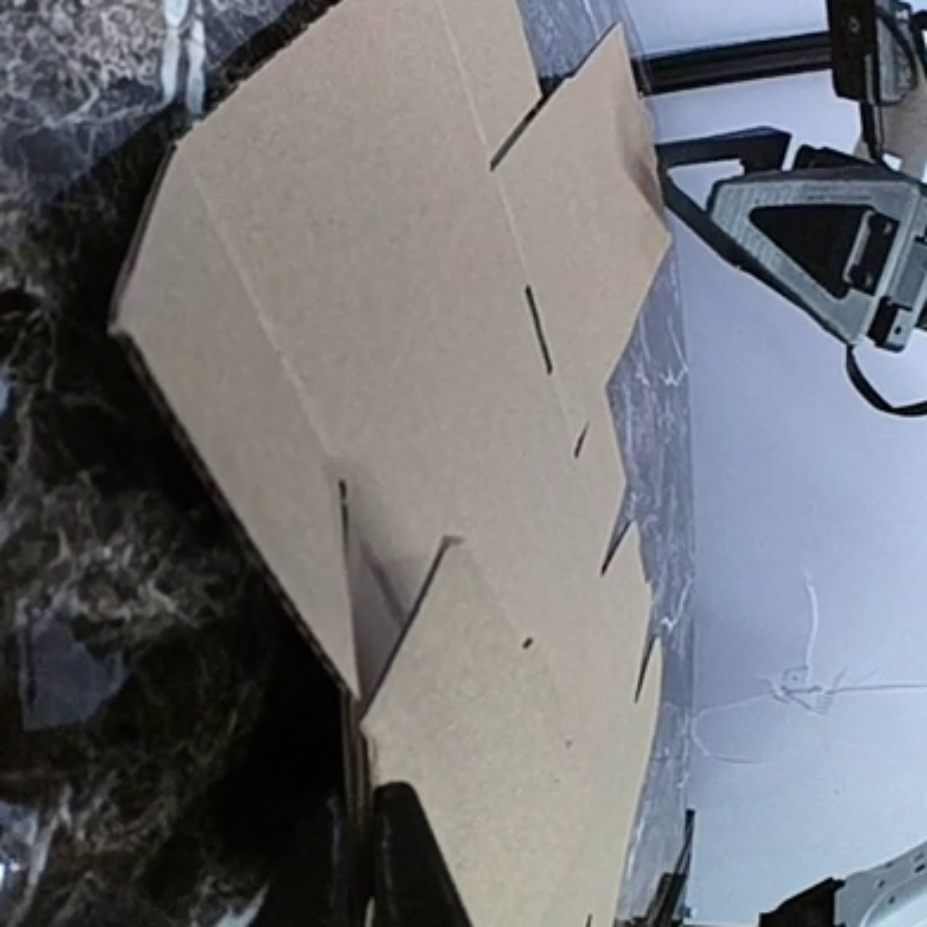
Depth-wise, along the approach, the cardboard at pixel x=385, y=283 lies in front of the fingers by 7.1 centimetres.
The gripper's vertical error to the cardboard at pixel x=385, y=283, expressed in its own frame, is 4.7 centimetres up.
